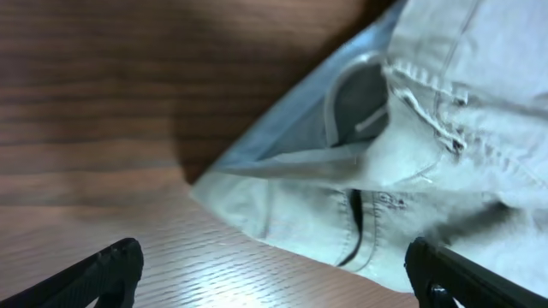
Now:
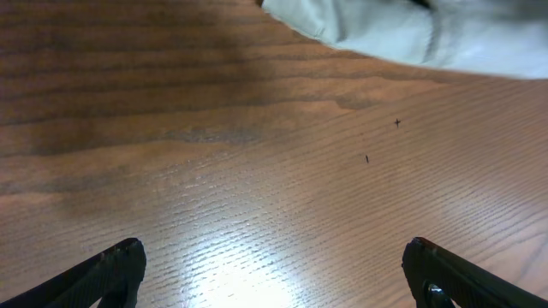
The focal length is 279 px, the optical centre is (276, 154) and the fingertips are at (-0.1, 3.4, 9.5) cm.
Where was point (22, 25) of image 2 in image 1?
[95, 57]
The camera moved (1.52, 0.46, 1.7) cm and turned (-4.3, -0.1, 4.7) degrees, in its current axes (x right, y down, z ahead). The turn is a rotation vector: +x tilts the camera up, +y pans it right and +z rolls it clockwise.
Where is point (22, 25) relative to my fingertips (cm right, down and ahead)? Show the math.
Same point in image 1: (95, 57)
Lens distortion: small
With the camera's turn undone = (95, 57) rotated by (4.3, 0.1, -4.7) degrees = (82, 49)
Shift in x = 82 − 22 = 60 px
Pixels from centre = 82 − 276 = -194 px
Depth = (focal length × move right − pixels from centre × move ahead) / shift = (279 × 1.52 − (-194) × 1.7) / 60 = (424.08 − (-329.8)) / 60 = 753.88 / 60 = 12.6 cm
Right of the camera = (x − centre x) × depth / focal length = (22 − 276) × 12.6 / 279 = -11.5 cm
Down from the camera = (y − centre y) × depth / focal length = (25 − 154) × 12.6 / 279 = -5.8 cm
From the fingertips = (right, down, depth) − fingertips = (-11.5, -5.8, 12.6) − (-0.1, 3.4, 9.5) = (-11.4, -9.2, 3.1) cm
Between the fingers? no
